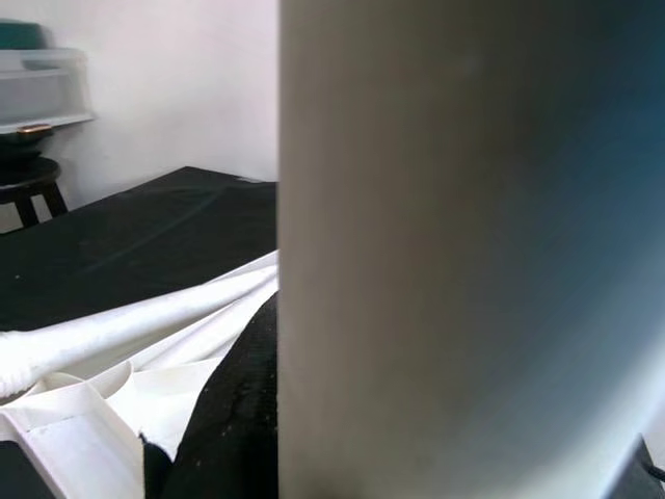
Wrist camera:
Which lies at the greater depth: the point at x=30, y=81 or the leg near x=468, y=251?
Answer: point at x=30, y=81
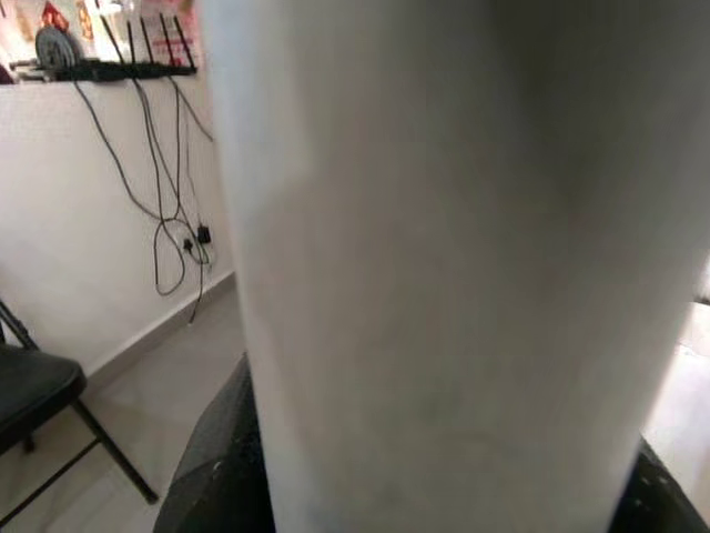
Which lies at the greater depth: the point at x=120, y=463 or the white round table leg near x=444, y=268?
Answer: point at x=120, y=463
